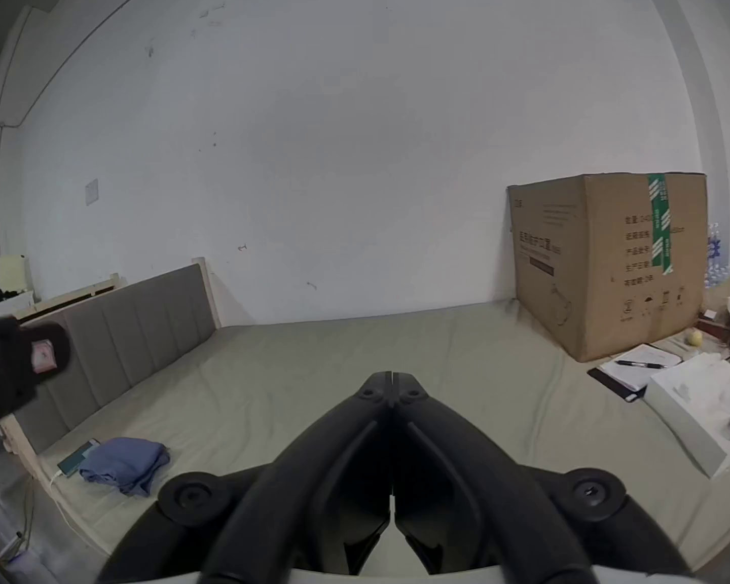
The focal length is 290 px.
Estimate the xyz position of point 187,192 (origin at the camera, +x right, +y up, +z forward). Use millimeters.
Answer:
(-967, 499, 1307)

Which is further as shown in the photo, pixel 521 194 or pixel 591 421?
pixel 521 194

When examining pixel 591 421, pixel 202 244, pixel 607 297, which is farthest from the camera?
pixel 202 244

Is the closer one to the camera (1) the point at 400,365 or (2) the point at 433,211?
(1) the point at 400,365

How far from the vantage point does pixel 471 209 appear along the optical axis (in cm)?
112.6

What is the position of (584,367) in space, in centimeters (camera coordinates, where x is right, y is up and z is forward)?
(56.2, -21.8, 59.7)

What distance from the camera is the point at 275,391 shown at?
0.79 metres

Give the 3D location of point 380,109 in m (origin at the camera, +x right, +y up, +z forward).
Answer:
(0.055, 0.770, 1.060)

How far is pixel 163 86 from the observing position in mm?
1154

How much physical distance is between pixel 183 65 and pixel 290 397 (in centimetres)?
182.0

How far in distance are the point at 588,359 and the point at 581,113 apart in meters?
1.11

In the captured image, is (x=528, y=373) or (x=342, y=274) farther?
(x=342, y=274)

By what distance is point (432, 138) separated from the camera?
1.06 metres

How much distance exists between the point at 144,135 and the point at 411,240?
1.71 metres

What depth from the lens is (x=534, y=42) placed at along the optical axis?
0.82 metres

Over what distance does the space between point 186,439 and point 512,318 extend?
1.10 meters

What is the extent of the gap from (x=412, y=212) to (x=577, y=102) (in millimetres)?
972

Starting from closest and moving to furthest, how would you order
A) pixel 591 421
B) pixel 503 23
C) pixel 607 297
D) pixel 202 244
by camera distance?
pixel 591 421
pixel 607 297
pixel 503 23
pixel 202 244

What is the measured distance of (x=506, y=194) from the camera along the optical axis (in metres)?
1.08

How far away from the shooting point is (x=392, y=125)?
1.07 m

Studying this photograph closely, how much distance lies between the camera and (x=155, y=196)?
4.419 feet

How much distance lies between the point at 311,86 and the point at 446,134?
65.2 cm

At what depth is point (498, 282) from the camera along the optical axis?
1.20 meters
